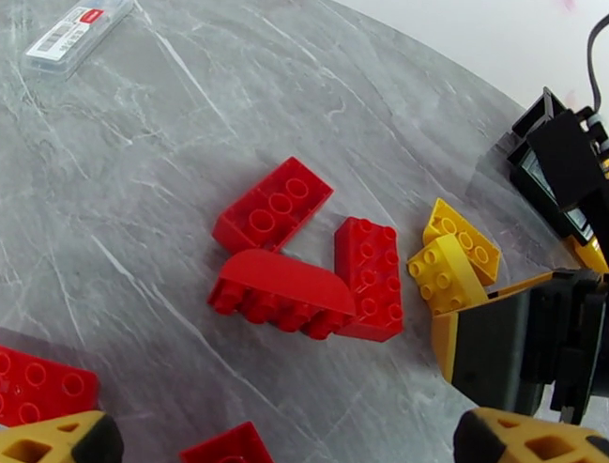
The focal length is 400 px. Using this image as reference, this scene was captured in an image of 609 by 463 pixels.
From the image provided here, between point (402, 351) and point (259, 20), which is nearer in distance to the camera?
point (402, 351)

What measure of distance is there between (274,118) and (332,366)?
0.557ft

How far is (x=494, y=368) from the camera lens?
15.2 cm

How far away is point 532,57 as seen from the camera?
0.47 meters

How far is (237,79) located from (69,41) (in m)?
0.13

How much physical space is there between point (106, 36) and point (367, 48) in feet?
0.89

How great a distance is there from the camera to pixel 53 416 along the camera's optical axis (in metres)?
0.11

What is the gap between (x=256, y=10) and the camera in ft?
1.15

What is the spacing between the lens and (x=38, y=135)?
18.7 centimetres

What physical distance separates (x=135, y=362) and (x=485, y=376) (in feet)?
0.51

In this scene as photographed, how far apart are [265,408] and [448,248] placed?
13.8 cm

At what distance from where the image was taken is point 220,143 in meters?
0.24

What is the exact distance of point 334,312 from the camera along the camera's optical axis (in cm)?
17.2

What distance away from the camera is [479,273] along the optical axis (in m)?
0.24

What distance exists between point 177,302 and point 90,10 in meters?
0.24

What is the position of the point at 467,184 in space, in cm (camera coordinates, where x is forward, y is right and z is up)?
(33.0, 14.7, 4.3)

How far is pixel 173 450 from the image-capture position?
0.458ft

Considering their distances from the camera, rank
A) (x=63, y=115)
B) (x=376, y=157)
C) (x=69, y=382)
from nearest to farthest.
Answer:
1. (x=69, y=382)
2. (x=63, y=115)
3. (x=376, y=157)

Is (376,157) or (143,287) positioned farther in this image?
(376,157)

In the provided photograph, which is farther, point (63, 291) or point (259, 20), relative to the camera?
point (259, 20)

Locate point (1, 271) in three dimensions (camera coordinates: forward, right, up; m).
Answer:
(0.143, -0.143, -0.018)

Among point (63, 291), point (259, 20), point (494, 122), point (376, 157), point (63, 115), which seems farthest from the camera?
point (494, 122)

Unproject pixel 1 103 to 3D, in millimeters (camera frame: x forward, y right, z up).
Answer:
(185, -195, 85)
